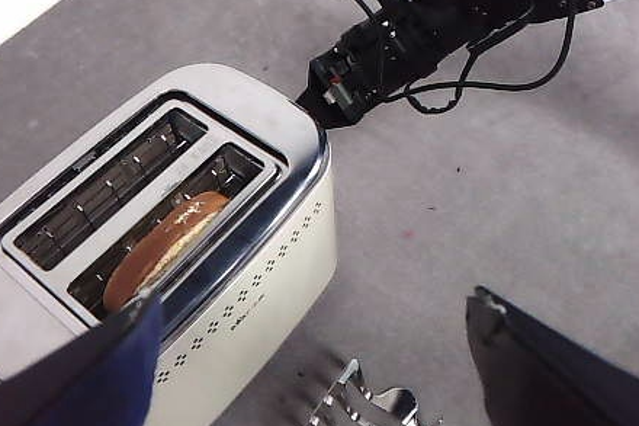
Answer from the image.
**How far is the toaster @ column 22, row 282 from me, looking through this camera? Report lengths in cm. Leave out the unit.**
39.3

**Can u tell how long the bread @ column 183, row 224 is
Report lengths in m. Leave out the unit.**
0.098

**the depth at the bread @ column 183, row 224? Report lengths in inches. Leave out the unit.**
16.3

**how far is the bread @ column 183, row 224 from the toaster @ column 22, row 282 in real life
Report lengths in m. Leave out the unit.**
0.099

